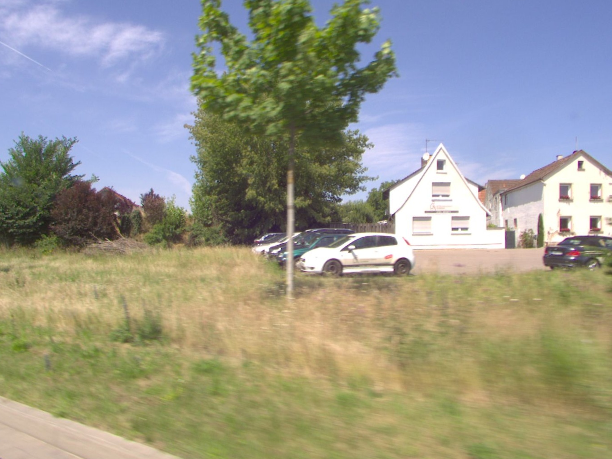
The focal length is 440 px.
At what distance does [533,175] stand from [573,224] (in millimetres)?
10157

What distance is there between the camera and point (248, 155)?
1120 inches

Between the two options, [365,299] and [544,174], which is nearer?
[365,299]

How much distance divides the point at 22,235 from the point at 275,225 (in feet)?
59.7

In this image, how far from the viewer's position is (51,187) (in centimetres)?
3167

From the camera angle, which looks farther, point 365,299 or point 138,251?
point 138,251

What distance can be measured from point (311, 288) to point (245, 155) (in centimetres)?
2081

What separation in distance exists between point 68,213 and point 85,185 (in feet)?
6.90

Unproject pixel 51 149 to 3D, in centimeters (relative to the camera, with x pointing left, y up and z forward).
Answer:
(1978, 599, 3409)

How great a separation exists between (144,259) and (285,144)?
11769mm

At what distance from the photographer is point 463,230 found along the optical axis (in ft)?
121

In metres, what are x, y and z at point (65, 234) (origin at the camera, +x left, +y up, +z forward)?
(16.36, -0.28, 29.62)

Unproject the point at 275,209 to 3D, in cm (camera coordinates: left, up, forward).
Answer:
(213, 134, 3127)

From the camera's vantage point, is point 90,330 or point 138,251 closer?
point 90,330

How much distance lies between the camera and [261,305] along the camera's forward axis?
709 centimetres

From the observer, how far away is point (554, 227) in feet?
126

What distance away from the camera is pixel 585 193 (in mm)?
39095

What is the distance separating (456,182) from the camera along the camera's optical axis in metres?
36.4

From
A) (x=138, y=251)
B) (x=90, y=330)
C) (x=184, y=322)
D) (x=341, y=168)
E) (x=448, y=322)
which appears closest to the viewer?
(x=448, y=322)

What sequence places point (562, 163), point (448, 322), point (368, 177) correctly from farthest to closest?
1. point (562, 163)
2. point (368, 177)
3. point (448, 322)

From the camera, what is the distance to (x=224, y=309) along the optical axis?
6.22 metres

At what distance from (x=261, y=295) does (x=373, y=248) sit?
830 cm

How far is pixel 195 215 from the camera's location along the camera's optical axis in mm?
35713
